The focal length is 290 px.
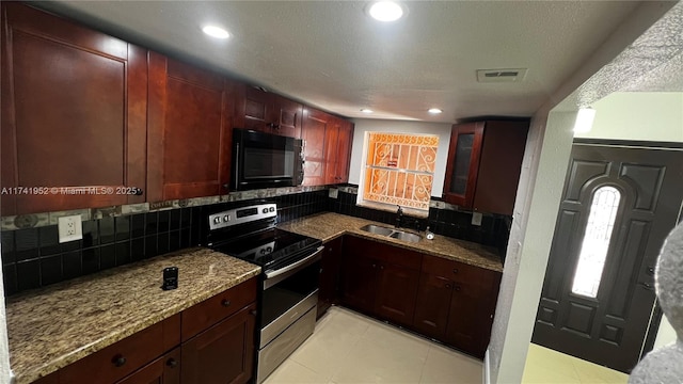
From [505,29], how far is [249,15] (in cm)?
90

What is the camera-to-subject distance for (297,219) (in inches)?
125

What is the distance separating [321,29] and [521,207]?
5.76ft

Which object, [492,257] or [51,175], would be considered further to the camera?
[492,257]

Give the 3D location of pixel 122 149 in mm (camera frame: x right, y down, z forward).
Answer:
(-1024, -197, 1354)

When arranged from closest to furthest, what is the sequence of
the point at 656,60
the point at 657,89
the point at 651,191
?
the point at 656,60, the point at 657,89, the point at 651,191

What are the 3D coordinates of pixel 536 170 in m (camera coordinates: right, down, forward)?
(1.12, -0.13, 1.67)

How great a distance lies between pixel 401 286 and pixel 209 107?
218 centimetres

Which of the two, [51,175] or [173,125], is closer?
[51,175]

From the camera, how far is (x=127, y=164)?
1381mm

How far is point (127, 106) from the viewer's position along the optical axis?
1.35m

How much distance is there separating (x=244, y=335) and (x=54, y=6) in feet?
5.99

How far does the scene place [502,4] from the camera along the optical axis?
849 millimetres

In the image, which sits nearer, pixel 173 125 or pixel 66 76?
pixel 66 76

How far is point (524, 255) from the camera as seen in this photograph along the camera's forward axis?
167 cm

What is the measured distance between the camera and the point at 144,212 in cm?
176

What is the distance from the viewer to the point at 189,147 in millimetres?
1653

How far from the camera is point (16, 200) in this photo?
1062 mm

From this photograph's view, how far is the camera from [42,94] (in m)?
1.10

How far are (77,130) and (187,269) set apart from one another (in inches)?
34.6

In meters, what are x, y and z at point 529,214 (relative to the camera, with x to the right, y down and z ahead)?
(1.07, 0.13, 1.65)

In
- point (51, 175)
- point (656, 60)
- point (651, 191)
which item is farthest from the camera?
point (651, 191)

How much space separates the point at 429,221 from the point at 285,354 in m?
1.90
